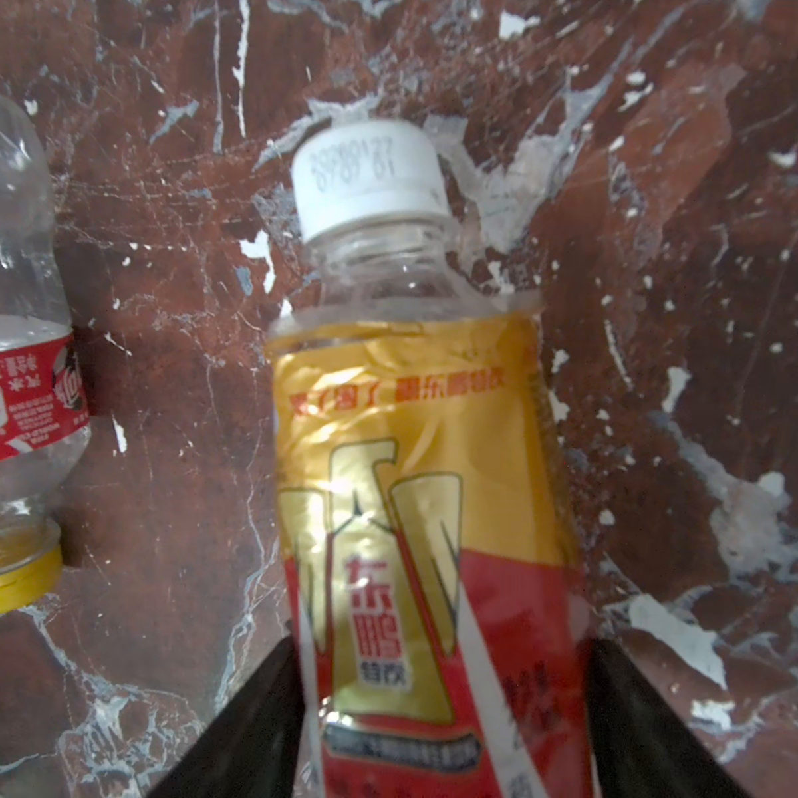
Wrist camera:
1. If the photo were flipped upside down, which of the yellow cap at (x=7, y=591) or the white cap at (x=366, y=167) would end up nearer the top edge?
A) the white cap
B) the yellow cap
B)
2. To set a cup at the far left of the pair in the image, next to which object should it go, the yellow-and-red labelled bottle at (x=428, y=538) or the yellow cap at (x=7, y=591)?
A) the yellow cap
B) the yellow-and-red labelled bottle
A)
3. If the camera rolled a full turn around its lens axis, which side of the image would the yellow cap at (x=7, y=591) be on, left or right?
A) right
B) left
B)
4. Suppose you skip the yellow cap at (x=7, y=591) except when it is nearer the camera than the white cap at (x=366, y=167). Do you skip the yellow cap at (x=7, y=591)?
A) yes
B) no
A)
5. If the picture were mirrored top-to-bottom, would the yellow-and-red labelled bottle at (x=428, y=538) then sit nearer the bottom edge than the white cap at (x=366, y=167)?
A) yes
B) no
B)
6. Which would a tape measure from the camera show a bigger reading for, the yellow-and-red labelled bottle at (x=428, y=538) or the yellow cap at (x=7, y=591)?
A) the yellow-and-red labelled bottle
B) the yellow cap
B)
